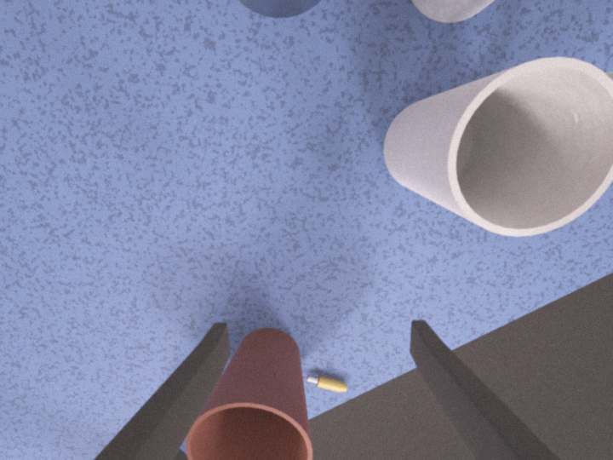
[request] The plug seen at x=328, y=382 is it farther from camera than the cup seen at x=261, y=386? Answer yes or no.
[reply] Yes.
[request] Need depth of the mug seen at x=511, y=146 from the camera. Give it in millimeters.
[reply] ~173mm.
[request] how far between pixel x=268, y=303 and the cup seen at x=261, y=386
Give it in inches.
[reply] ~3.1in.
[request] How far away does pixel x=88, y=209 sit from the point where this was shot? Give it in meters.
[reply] ~0.241m.
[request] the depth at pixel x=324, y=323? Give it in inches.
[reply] ~10.5in.
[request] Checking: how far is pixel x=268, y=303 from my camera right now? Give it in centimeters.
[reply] ~26.2cm.
